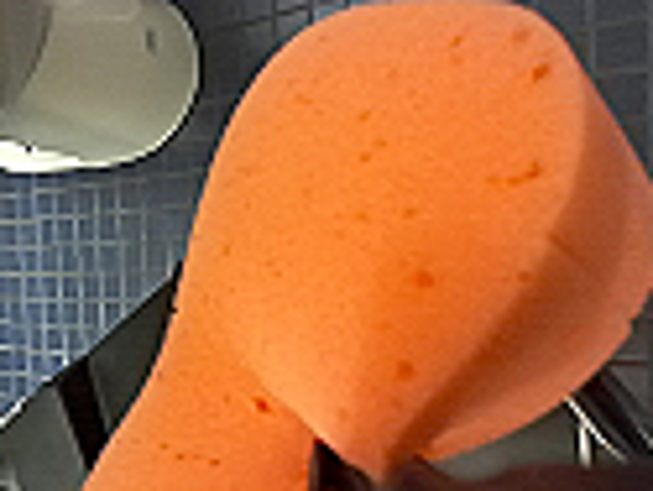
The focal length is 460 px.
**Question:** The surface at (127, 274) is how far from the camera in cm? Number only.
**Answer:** 74.4

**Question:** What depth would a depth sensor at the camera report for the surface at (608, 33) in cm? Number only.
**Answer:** 52.4

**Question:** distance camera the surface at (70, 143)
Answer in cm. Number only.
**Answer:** 61.2

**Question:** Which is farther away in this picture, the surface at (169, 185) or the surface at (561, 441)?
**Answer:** surface at (169, 185)

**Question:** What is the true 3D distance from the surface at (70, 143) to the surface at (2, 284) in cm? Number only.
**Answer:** 42.4

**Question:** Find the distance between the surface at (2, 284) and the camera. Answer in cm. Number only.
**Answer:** 83.7

